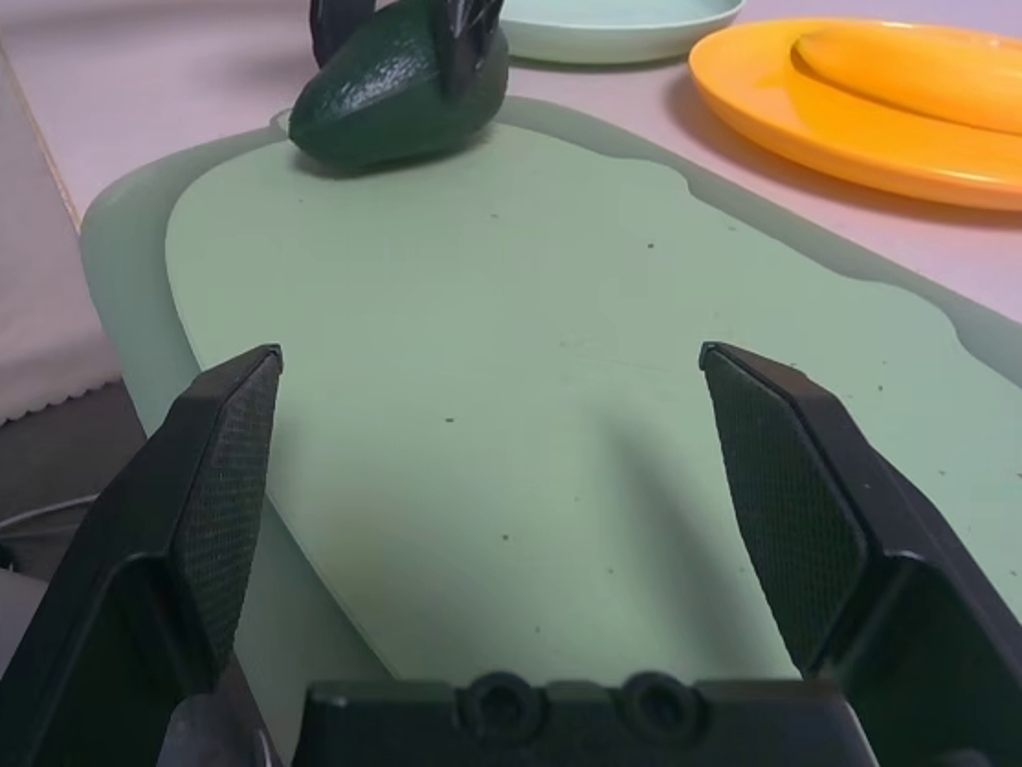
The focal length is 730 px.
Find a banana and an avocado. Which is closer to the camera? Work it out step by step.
Banana: at (962, 77), depth ≈ 31.5 cm
Avocado: at (375, 107), depth ≈ 24.9 cm
Compare the depths: 24.9 < 31.5
Closer to the camera: avocado
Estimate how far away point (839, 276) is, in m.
0.226
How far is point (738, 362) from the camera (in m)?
0.116
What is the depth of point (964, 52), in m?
0.321
